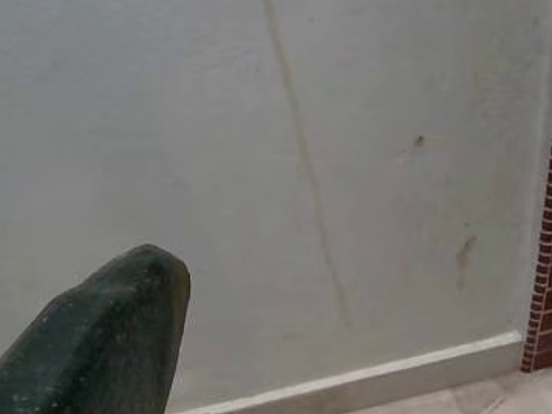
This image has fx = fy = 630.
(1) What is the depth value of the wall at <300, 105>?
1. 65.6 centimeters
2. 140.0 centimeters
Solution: 1. 65.6 centimeters
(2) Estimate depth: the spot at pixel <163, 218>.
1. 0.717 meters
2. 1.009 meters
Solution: 1. 0.717 meters
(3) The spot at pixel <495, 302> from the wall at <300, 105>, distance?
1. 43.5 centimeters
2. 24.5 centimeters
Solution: 1. 43.5 centimeters
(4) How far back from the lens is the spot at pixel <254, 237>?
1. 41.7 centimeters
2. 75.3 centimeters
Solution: 2. 75.3 centimeters
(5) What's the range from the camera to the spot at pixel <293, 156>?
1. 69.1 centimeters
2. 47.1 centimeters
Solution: 1. 69.1 centimeters
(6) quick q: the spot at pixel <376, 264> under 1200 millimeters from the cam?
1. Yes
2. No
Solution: 1. Yes
